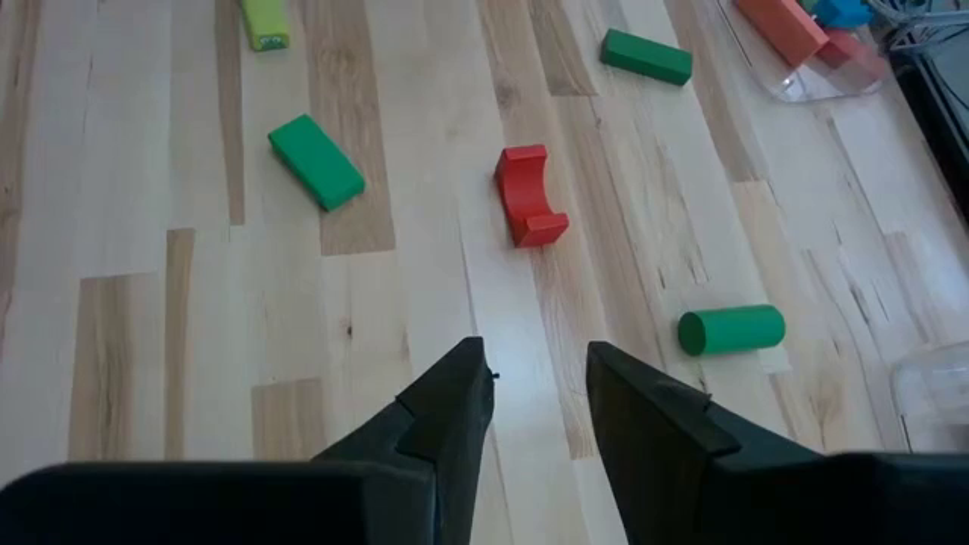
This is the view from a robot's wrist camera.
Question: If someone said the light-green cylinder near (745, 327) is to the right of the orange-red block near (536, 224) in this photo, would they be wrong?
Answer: No

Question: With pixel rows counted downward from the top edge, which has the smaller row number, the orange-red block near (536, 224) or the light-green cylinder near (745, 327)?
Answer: The orange-red block

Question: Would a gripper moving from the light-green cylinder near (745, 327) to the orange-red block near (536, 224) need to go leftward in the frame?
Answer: Yes

